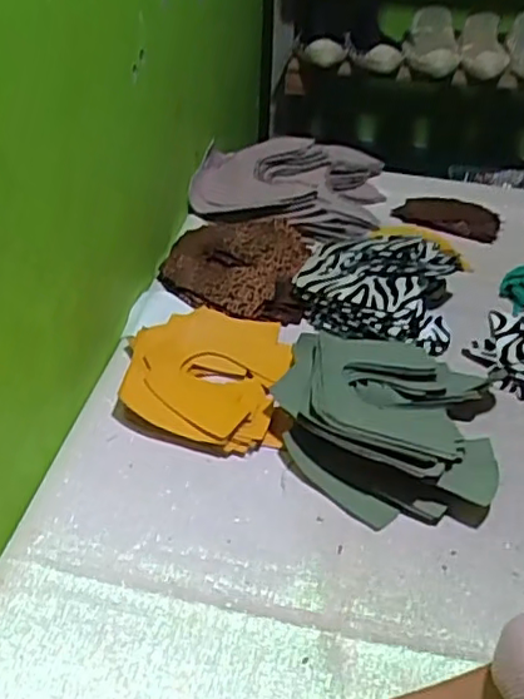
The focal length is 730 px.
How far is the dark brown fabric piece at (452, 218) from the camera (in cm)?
102.2
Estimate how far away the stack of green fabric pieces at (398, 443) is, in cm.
69.9
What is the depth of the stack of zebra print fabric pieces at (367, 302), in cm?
84.4
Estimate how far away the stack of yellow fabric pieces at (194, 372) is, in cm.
75.7
